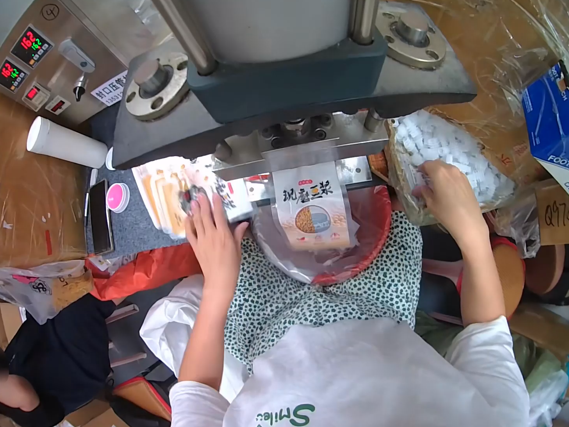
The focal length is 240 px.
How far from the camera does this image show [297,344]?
0.28m

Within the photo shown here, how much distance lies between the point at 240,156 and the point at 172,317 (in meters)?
0.52

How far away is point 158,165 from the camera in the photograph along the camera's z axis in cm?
38.8

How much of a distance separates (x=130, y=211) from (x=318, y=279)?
43.4cm

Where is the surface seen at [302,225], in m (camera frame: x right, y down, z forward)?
(0.026, 0.017, 0.338)

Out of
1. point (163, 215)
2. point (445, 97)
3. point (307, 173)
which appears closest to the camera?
point (445, 97)

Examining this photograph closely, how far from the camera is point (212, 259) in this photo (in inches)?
13.58

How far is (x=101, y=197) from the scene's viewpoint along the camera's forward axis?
0.41 metres

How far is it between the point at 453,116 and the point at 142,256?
752 millimetres

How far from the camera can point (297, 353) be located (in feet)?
0.87

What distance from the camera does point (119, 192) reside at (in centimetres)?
39.6

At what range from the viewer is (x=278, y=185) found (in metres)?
0.34

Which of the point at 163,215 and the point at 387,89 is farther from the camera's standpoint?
the point at 163,215

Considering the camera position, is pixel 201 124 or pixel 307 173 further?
pixel 307 173

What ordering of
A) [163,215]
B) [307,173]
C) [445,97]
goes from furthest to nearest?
[163,215]
[307,173]
[445,97]

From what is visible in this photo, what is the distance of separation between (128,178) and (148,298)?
86.4 cm

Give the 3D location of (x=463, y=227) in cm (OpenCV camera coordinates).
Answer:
(19.8, 1.6, 21.2)

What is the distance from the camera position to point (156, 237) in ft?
1.29

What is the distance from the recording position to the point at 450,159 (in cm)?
29.8

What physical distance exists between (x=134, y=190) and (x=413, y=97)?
18.89 inches

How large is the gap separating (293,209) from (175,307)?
45.9 cm

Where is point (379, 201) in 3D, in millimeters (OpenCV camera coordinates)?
(232, -30, 554)
